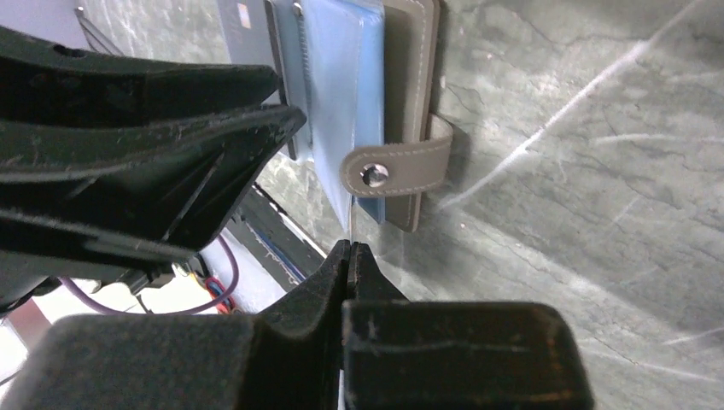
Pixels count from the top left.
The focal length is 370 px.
nearer to lens (pixel (687, 41) / pixel (492, 69)) ... pixel (687, 41)
more remote of pixel (586, 82) and pixel (326, 21) ... pixel (326, 21)
distance between pixel (108, 140) and pixel (428, 166) ... 10.7cm
